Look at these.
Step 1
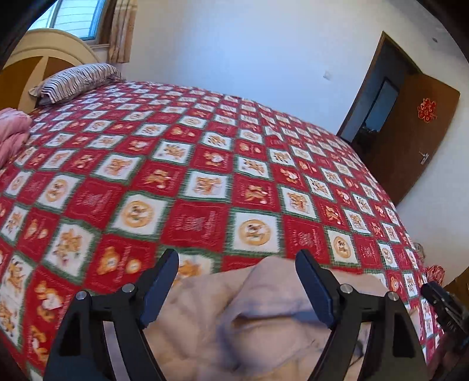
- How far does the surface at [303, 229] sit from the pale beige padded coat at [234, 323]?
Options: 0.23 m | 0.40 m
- 0.23 m
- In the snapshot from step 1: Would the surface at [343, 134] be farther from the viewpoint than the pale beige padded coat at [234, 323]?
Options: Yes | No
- Yes
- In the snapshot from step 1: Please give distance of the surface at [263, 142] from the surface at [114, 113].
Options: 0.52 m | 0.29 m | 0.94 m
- 0.52 m
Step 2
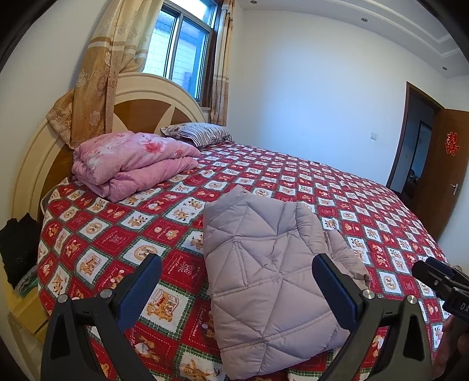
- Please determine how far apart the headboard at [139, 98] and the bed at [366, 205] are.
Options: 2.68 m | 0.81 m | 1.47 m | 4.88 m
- 1.47 m
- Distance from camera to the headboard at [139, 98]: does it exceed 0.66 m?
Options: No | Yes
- Yes
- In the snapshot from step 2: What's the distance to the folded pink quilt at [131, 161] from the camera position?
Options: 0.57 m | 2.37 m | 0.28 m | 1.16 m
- 0.57 m
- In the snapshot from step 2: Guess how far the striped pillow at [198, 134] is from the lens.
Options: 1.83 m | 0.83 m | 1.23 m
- 1.23 m
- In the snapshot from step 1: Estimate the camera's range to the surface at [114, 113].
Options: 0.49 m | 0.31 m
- 0.49 m
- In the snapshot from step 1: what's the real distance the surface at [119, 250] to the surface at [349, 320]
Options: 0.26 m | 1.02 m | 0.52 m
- 0.26 m
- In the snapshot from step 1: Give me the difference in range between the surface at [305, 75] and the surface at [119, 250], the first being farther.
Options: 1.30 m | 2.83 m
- 1.30 m
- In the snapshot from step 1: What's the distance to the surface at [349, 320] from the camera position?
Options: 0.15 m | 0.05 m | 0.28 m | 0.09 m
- 0.05 m
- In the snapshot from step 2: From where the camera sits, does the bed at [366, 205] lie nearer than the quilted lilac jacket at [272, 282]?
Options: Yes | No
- No
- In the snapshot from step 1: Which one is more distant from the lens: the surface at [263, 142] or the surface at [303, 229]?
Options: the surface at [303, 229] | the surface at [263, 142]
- the surface at [263, 142]
